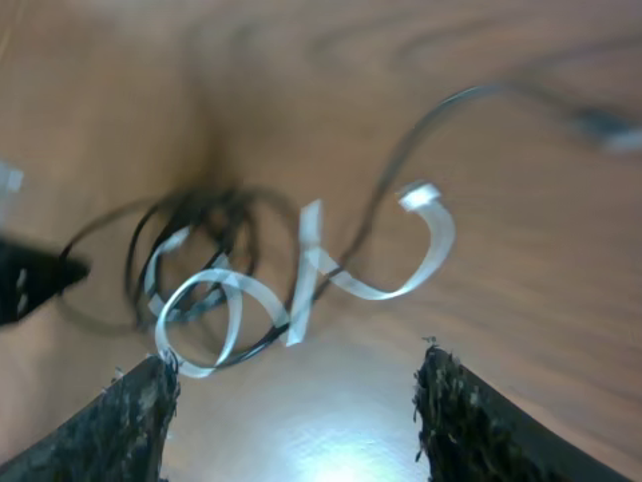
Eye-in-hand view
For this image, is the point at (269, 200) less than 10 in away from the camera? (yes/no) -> No.
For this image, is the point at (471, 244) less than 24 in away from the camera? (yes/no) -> Yes.
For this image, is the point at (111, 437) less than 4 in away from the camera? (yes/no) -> Yes.
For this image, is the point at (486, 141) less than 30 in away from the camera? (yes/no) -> Yes.
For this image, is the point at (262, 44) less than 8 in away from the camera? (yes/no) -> No.
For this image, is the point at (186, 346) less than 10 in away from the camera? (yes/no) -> No.
